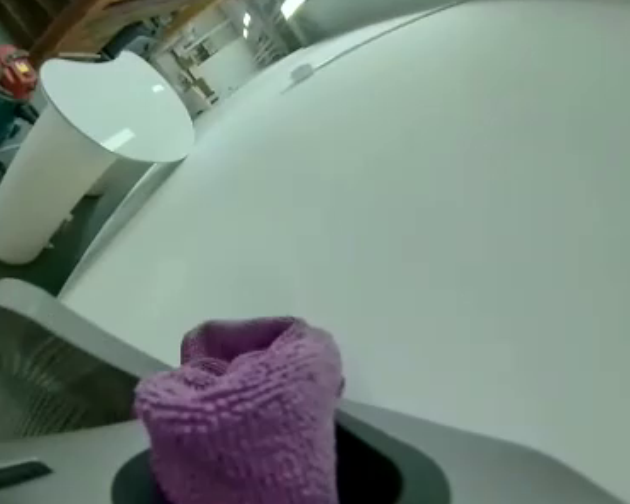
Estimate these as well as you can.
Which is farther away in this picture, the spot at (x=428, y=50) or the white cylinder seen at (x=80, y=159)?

the white cylinder seen at (x=80, y=159)

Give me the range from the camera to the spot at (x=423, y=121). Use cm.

27.8cm

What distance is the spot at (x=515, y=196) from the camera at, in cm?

15.7cm

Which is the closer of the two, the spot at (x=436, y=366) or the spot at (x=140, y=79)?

the spot at (x=436, y=366)

